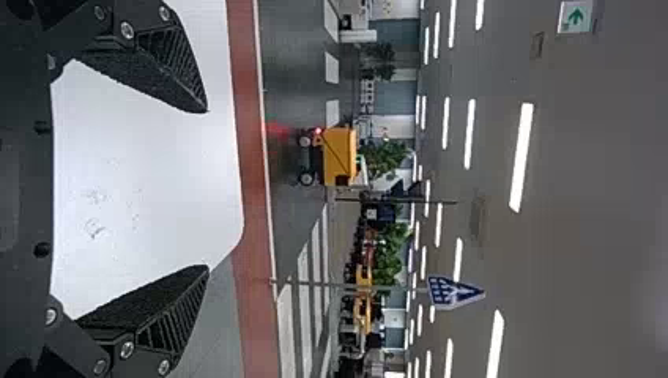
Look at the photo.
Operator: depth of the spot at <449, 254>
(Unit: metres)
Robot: The camera is 7.483 metres from the spot at <449, 254>.
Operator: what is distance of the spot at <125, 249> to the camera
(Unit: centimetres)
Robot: It's about 34.0 centimetres away.
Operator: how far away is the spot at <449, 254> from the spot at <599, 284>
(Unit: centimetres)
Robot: Roughly 507.6 centimetres in a straight line.
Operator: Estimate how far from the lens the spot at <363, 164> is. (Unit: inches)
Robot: About 297.1 inches.
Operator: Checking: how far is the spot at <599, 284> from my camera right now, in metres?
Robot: Close to 2.488 metres.
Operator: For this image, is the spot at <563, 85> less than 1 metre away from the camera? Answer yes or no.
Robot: no
